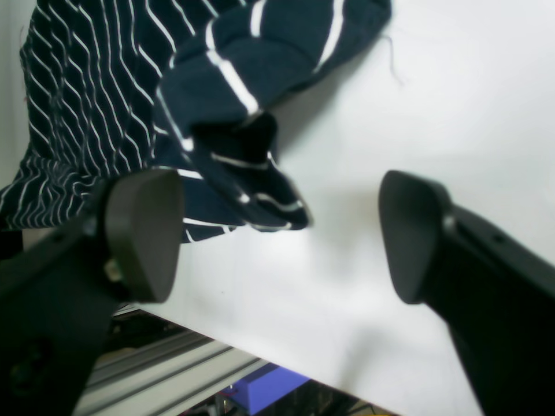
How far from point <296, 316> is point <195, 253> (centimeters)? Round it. Around 10 cm.
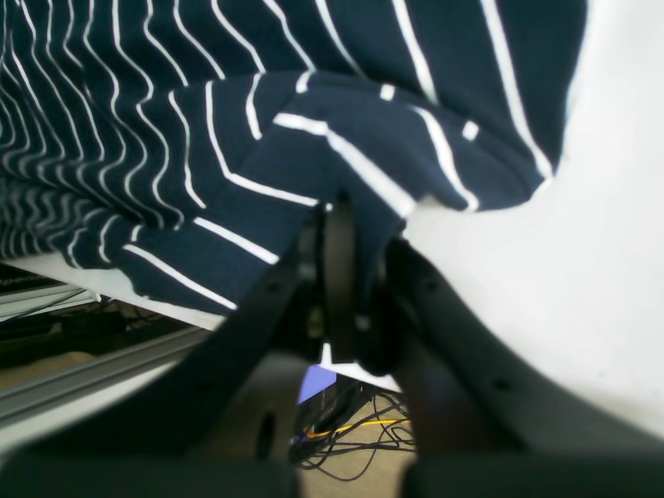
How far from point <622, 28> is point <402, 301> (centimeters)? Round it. Around 10 cm.
